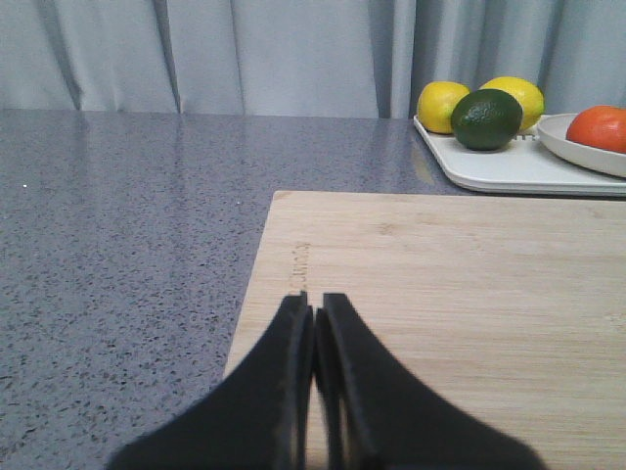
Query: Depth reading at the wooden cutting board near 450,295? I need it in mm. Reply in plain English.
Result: The wooden cutting board near 450,295 sits about 248 mm away.
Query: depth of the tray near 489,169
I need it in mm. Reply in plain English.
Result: The depth is 471 mm.
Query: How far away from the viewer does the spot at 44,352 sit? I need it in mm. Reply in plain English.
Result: Approximately 224 mm.
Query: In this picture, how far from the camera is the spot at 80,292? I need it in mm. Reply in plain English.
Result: 269 mm from the camera.
